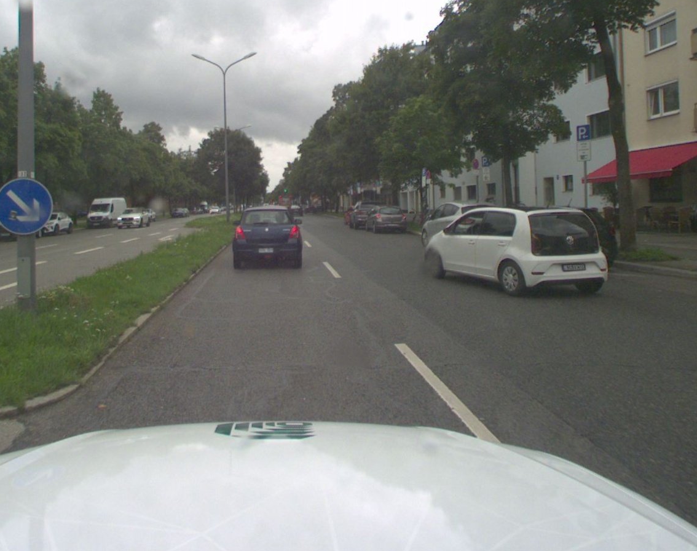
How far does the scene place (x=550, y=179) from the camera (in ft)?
119

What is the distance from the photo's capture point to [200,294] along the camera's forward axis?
33.0 feet

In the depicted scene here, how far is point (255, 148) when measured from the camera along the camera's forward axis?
55.3 metres

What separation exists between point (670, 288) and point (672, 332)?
4.46 m

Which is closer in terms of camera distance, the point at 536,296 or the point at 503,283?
the point at 536,296

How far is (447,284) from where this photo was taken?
11.8m

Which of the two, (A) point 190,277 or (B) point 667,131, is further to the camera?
(B) point 667,131

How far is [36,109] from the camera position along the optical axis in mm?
33950

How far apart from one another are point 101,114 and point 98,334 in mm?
55232

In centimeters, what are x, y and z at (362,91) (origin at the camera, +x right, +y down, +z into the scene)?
(68, -1192, 3872)

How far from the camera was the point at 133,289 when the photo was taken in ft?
28.4

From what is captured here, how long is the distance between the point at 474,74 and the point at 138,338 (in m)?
17.2

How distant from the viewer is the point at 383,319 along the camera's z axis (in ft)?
26.8

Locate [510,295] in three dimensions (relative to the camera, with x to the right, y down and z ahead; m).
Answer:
(2.53, 0.27, 10.45)

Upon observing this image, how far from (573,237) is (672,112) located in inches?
769

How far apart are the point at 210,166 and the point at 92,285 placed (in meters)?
47.3

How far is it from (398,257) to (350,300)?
8344 millimetres

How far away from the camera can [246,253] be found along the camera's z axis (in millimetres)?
13449

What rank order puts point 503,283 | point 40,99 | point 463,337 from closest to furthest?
point 463,337, point 503,283, point 40,99

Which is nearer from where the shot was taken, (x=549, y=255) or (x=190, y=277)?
(x=549, y=255)

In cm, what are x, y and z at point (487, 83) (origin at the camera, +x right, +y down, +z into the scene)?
(448, -637, 2020)

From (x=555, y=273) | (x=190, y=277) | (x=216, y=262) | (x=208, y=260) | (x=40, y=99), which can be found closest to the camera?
(x=555, y=273)

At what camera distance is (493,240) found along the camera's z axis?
35.2 ft
